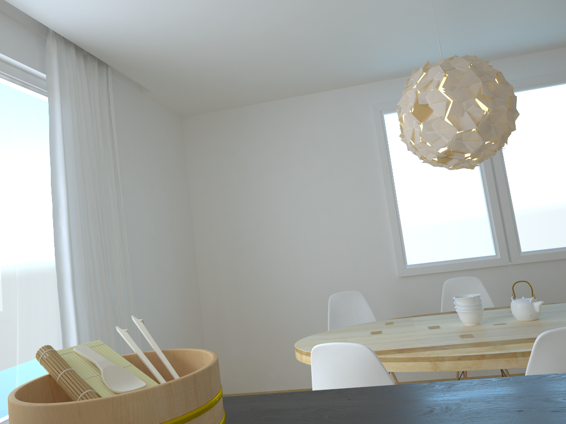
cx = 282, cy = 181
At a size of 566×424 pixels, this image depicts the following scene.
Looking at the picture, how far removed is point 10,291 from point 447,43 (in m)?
3.43

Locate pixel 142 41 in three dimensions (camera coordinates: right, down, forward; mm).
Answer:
(-908, -901, 3157)

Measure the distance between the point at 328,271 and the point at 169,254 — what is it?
4.71ft

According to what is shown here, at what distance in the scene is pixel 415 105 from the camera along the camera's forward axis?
2576 mm

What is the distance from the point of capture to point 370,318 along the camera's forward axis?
11.8 ft

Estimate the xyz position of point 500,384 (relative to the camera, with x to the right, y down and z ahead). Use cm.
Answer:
(45, 42, 100)

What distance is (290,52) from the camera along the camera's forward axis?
11.9 feet

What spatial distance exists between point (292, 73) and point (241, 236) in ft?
5.34

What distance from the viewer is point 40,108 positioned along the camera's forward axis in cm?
295

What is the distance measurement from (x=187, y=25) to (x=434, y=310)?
3.11 meters

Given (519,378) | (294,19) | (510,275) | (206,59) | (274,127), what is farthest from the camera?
(274,127)

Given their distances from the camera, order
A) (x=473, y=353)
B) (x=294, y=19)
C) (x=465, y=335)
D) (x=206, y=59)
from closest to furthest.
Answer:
(x=473, y=353), (x=465, y=335), (x=294, y=19), (x=206, y=59)

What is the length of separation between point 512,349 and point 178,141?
3510mm

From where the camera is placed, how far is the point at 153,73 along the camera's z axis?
12.1ft

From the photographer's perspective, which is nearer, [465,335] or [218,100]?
[465,335]

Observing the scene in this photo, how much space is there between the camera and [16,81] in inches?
109

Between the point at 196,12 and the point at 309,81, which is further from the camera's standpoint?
the point at 309,81

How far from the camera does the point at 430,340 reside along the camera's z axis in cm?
247

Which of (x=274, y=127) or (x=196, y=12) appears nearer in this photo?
(x=196, y=12)

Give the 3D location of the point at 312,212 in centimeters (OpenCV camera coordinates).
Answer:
(28, 29, 458)

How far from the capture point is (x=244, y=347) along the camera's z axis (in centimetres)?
457

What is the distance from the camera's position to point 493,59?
4.38 m

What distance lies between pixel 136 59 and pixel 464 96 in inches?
86.9
